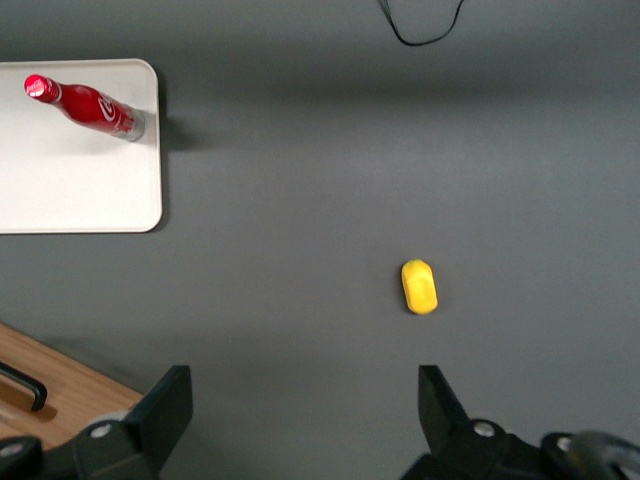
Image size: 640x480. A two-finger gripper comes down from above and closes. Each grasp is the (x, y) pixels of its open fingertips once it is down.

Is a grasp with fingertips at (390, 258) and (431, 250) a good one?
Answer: No

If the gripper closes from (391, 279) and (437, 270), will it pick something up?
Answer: Yes

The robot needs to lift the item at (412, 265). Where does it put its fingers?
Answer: [[396, 289], [436, 281]]

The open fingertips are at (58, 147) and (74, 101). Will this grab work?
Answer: No

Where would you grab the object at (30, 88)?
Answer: [[54, 121], [71, 74]]

